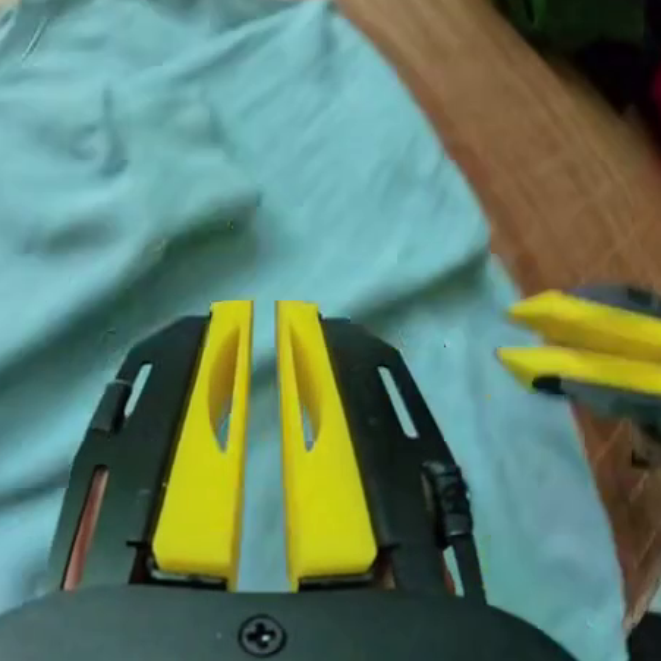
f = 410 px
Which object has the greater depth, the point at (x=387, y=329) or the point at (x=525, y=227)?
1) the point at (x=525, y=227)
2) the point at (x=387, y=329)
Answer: 1) the point at (x=525, y=227)
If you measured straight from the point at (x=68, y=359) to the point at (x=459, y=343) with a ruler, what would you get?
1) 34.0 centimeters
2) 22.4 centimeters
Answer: 2) 22.4 centimeters
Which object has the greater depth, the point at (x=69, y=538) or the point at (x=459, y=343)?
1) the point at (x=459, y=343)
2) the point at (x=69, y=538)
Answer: 1) the point at (x=459, y=343)
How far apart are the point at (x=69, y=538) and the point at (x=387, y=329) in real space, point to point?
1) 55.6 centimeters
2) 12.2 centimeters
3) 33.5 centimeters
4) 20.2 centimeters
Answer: 4) 20.2 centimeters
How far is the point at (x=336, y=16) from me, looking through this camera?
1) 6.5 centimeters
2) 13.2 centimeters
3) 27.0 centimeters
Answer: 3) 27.0 centimeters
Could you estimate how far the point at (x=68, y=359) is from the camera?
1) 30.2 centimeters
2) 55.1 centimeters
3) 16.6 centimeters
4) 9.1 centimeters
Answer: 3) 16.6 centimeters
